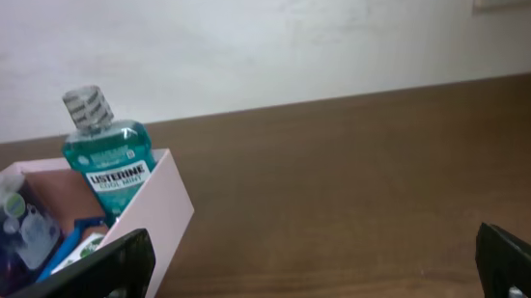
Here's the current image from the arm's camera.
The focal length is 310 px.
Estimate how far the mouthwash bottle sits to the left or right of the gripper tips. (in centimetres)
19.2 cm left

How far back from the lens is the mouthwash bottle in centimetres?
Roughly 30.3 cm

